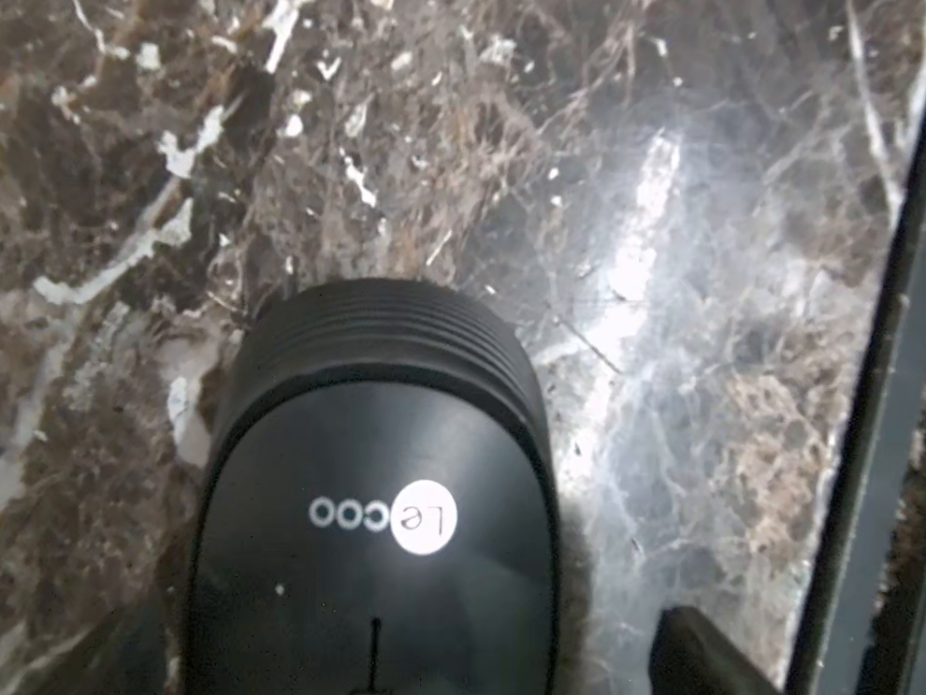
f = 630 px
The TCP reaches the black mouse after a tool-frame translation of 4 millimeters left, 15 millimeters up and 2 millimeters forward.
